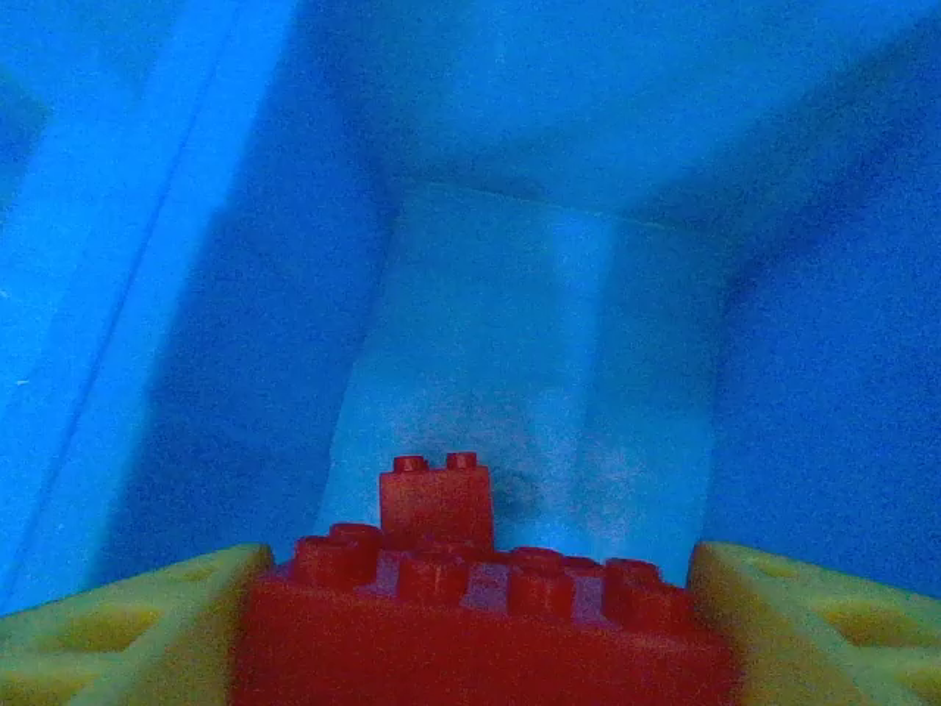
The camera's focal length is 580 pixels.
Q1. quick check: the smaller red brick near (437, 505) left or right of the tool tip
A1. Left.

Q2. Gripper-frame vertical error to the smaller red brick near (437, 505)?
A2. 3.3 centimetres down.

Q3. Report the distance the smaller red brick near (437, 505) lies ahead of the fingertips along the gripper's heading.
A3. Roughly 5.5 centimetres.

